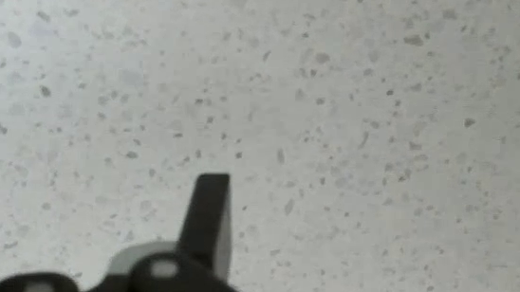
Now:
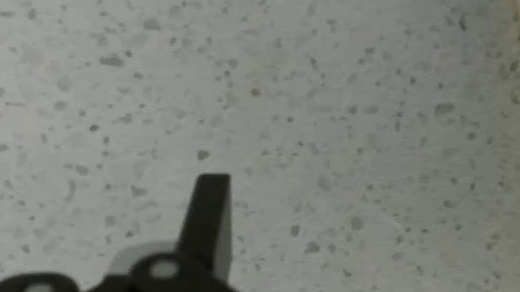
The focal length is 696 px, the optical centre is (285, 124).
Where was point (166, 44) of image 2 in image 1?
[458, 30]
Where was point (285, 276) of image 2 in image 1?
[515, 227]
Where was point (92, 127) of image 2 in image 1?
[388, 92]
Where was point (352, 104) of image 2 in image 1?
out of view
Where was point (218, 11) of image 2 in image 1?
[504, 7]
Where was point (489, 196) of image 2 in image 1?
out of view
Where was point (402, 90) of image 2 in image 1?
out of view
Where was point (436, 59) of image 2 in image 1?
out of view
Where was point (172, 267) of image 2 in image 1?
on the gripper
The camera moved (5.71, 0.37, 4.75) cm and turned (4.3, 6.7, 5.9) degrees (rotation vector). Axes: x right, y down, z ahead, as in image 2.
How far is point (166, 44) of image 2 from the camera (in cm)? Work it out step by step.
In image 1: (458, 30)
Lens distortion: small
Without the rotation = (458, 30) rotated by (-4.3, -6.7, -5.9) degrees = (365, 71)
Parallax in x = 365 - 166 = 199 px
Pixels from centre = 365 - 285 = 80 px
Depth = (focal length * move right - pixels from centre * move ahead) / parallax = (696 * 5.71 - 80 * 4.75) / 199 = (3974.16 - 380) / 199 = 3594.16 / 199 = 18.1 cm
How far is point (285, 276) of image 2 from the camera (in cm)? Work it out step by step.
In image 1: (515, 227)
Lens distortion: small
Without the rotation = (515, 227) rotated by (-4.3, -6.7, -5.9) degrees = (442, 257)
Parallax in x = 442 - 285 = 157 px
Pixels from centre = 442 - 285 = 157 px
Depth = (focal length * move right - pixels from centre * move ahead) / parallax = (696 * 5.71 - 157 * 4.75) / 157 = (3974.16 - 745.75) / 157 = 3228.41 / 157 = 20.6 cm
